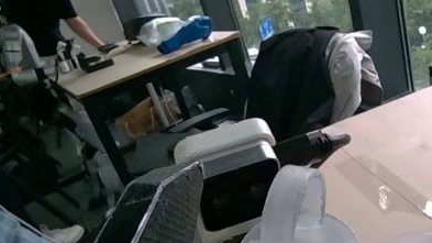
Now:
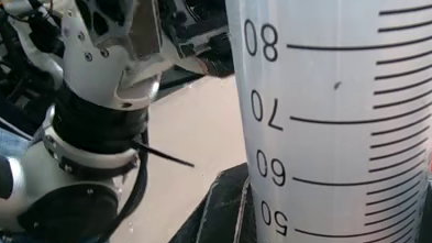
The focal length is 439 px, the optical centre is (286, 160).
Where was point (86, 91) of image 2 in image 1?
hidden
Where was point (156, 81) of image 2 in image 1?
hidden
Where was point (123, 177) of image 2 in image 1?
out of view
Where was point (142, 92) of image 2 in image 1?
hidden
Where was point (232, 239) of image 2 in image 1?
on the gripper
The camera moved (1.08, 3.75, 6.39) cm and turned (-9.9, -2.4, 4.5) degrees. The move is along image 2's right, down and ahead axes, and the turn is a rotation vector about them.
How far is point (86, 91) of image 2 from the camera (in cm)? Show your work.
Same point in image 1: hidden, so can't triangulate
Depth by eye ≈ 25.2 cm
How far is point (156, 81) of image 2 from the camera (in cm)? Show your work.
Same point in image 1: hidden, so can't triangulate
Depth by eye ≈ 26.8 cm
